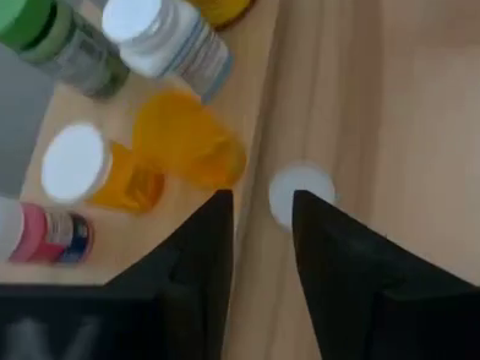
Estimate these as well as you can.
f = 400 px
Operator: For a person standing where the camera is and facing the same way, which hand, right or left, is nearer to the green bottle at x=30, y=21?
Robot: left
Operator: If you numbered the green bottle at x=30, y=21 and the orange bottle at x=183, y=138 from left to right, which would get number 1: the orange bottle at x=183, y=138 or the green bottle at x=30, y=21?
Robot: the green bottle
